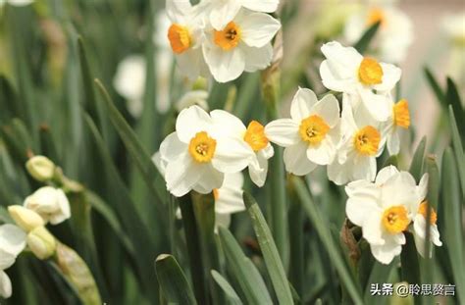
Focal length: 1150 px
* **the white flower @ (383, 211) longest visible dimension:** 3.9 centimeters.
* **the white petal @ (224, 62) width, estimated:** 1.7 centimeters.
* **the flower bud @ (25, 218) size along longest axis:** 1.7 centimeters.
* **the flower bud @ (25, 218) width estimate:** 0.9 centimeters.
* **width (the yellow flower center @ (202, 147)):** 1.3 centimeters.
